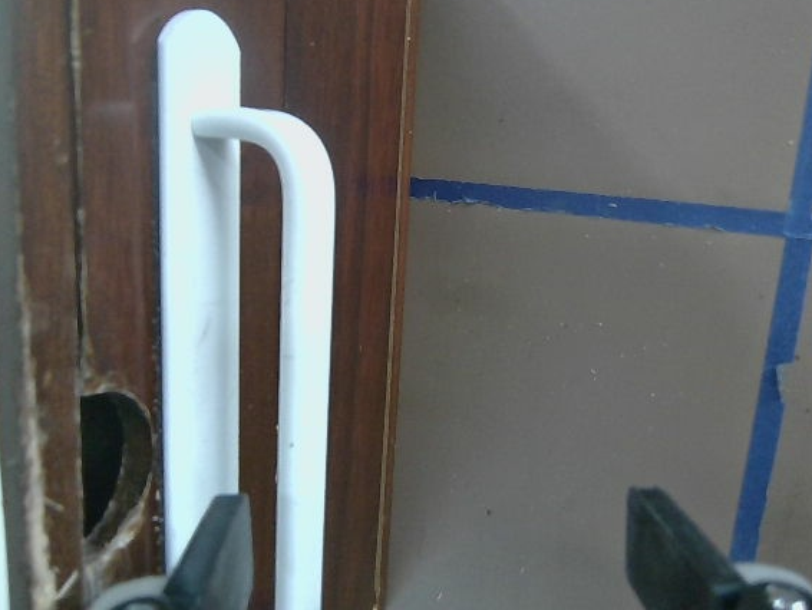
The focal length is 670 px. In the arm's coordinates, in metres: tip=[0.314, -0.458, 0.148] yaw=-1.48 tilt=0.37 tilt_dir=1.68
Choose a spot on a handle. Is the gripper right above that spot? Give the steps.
Handle: pixel (204, 121)
Where the gripper would land: (535, 359)
Offset right in the picture ≈ -0.048 m
Offset up in the picture ≈ 0.093 m
Picture right, in the arm's axes = (cos(yaw), sin(yaw)) = (cos(-1.48), sin(-1.48)) = (0.091, -0.996)
Picture up, in the arm's axes = (-sin(yaw), cos(yaw)) = (0.996, 0.091)
Move = offset right × picture right + offset up × picture up = -0.048 × (0.091, -0.996) + 0.093 × (0.996, 0.091) = (0.088, 0.056) m
Goal = tip + move = (0.314, -0.458) + (0.088, 0.056) = (0.402, -0.402) m
Length of the move = √(0.088² + 0.056²) = 0.104 m
Lined up (within 0.02 m)? 0.104 ≥ 0.02, so no
